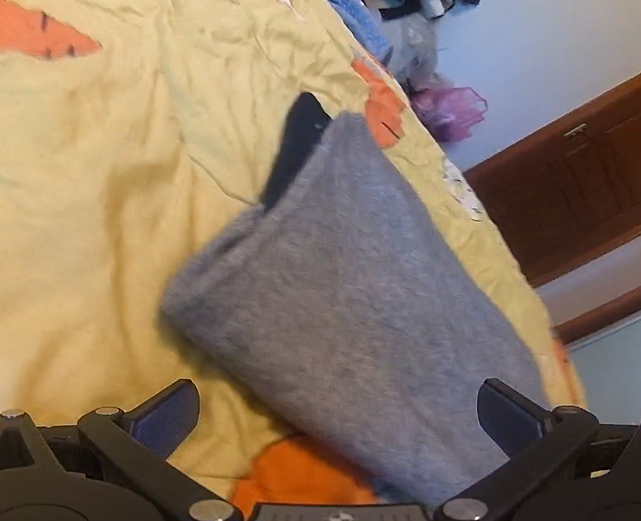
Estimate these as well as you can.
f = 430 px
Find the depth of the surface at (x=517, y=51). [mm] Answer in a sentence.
In camera coordinates, the surface at (x=517, y=51) has a depth of 1851 mm.
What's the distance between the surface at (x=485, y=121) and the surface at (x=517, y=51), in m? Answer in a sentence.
The surface at (x=517, y=51) lies at a distance from the surface at (x=485, y=121) of about 0.427 m.
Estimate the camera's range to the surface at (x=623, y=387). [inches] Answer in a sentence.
The surface at (x=623, y=387) sits 42.2 in from the camera.
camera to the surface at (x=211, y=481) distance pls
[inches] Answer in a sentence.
The distance between the lens and the surface at (x=211, y=481) is 5.1 in.
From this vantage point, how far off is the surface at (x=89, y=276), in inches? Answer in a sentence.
Seen from the camera, the surface at (x=89, y=276) lies at a depth of 5.0 in.
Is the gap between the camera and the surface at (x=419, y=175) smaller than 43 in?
Yes.
